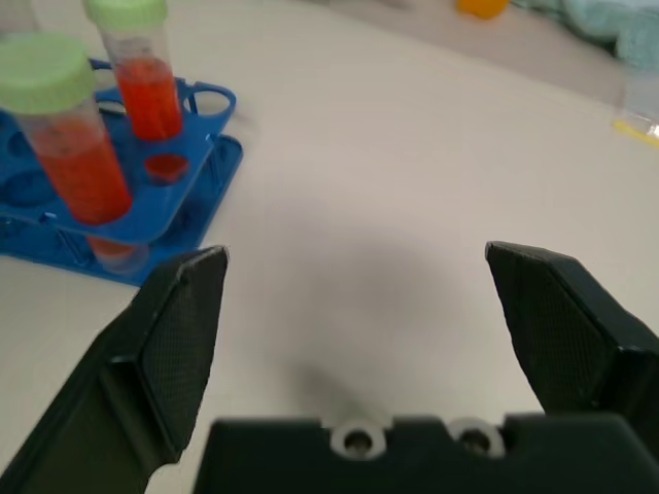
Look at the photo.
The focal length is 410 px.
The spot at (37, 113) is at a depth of 6 inches.
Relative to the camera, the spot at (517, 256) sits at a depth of 4 inches.
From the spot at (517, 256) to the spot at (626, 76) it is 18 inches.
